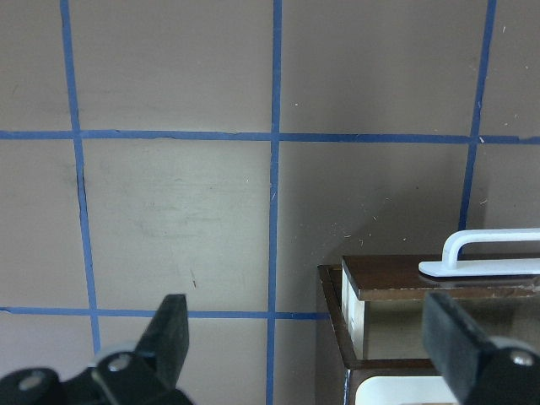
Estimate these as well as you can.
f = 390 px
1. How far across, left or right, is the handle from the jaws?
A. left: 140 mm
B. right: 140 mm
B
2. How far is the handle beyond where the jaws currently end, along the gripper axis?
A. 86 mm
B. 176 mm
B
